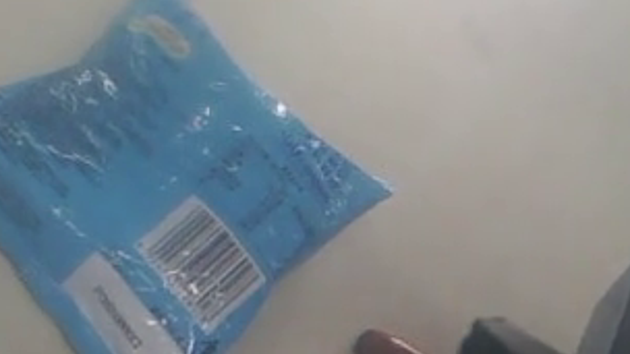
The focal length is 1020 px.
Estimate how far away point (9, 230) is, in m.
0.332
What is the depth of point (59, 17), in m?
0.398
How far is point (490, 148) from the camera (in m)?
0.448
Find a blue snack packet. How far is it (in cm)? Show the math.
Location: (150, 189)
Endpoints: (27, 284), (244, 73)
Span in pixels = √((244 − 27)² + (284 − 73)²) = 303 px
Physical span ≈ 10.3 cm
Depth = focal length × physical span ÷ span in pixels = 1020 × 10.3 ÷ 303 = 34.7 cm
